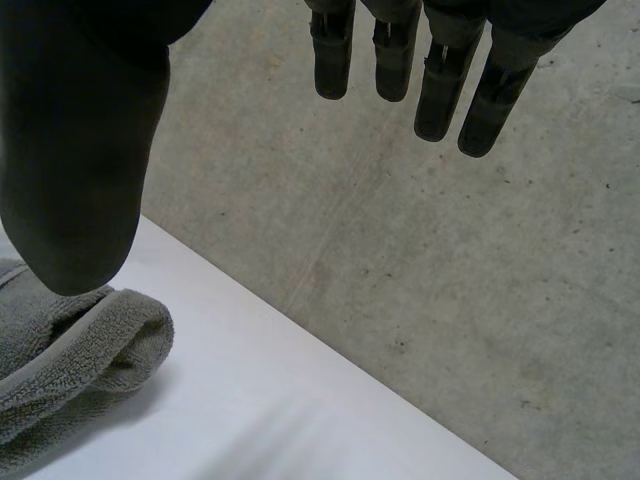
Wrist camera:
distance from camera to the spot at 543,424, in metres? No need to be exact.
0.59 m
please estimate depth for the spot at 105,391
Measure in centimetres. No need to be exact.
36 cm
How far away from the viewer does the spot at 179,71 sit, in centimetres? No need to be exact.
83 cm
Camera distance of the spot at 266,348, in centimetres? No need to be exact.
60 cm
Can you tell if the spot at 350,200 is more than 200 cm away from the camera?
No
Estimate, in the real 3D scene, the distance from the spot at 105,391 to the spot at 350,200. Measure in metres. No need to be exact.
0.47 m
